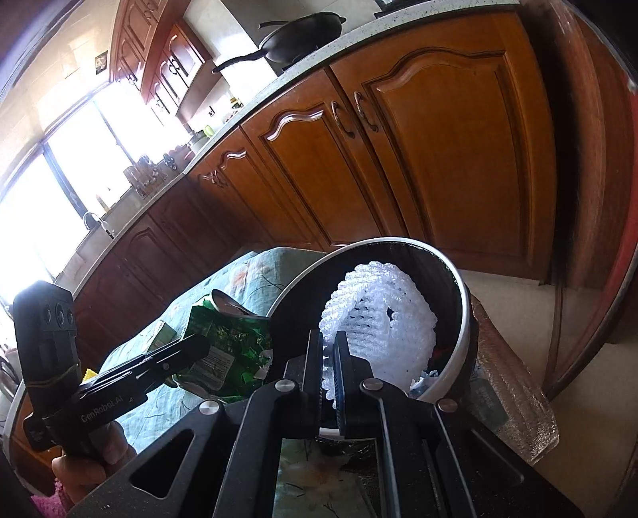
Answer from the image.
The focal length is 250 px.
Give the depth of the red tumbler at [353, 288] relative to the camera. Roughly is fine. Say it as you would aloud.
not in view
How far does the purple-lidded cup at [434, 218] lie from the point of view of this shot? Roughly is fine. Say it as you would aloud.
not in the image
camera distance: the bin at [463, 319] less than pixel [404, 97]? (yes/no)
yes
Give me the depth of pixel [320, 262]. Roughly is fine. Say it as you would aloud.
twenty-eight centimetres
